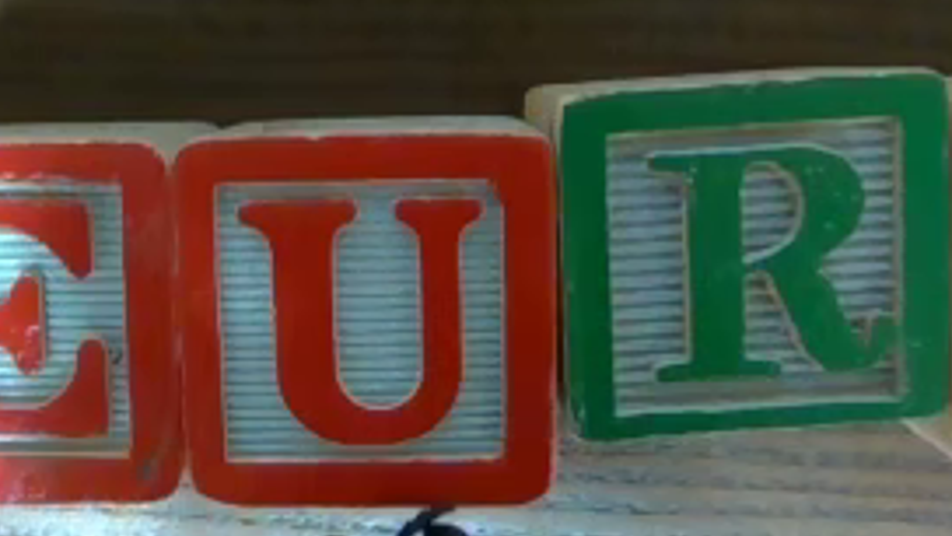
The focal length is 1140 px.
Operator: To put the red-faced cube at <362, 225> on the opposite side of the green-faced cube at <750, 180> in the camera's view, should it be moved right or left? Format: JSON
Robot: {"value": "right"}
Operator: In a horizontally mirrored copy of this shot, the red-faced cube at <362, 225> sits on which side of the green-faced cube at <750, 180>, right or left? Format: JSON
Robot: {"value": "right"}
